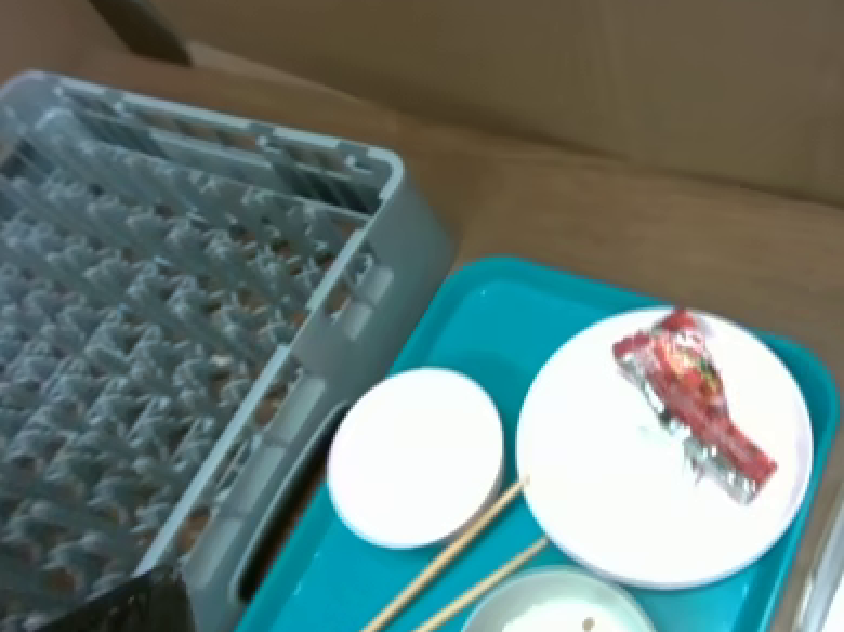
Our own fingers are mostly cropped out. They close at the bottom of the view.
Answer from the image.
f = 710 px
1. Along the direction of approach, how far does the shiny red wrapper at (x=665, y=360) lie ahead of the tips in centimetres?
34.5
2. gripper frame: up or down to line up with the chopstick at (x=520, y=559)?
down
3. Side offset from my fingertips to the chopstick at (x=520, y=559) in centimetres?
left 0.6
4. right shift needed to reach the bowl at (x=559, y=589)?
Yes.
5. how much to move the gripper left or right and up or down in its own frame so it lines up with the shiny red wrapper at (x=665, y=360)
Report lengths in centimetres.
right 8.9; down 12.7
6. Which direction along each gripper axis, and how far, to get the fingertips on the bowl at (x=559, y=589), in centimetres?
right 1.8; down 23.0; forward 24.7
